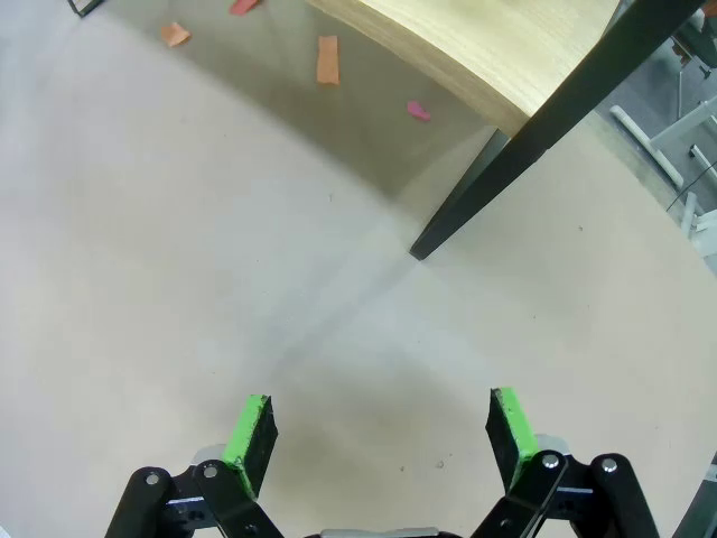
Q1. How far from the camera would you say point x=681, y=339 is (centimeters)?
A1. 28.7 centimeters

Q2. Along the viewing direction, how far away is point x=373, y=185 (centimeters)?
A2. 27.2 centimeters

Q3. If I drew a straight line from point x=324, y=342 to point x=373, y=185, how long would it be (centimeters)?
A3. 11.1 centimeters

